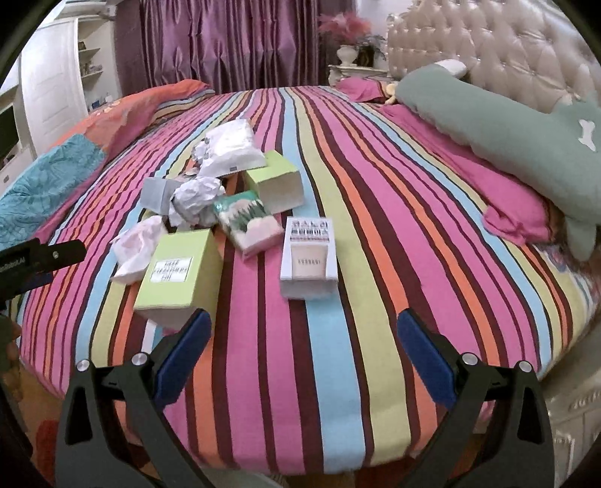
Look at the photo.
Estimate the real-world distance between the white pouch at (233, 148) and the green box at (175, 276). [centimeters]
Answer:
18.1
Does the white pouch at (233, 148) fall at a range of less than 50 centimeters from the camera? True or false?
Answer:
True
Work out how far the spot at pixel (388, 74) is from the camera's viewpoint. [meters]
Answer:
1.196
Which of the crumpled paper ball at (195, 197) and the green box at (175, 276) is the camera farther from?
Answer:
crumpled paper ball
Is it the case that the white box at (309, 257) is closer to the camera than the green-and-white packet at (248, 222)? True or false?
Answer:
True
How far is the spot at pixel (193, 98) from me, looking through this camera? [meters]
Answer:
0.961
